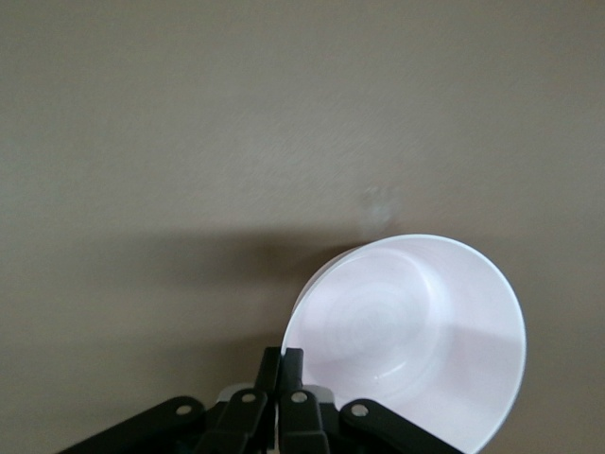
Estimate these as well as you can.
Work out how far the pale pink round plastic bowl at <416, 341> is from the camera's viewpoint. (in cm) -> 20.6 cm
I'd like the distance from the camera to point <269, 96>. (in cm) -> 20.1 cm
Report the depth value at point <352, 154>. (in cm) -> 20.4 cm
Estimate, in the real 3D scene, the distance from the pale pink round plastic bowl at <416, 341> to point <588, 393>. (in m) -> 0.113 m
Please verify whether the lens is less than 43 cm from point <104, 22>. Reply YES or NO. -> YES
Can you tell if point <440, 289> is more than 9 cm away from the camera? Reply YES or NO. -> YES
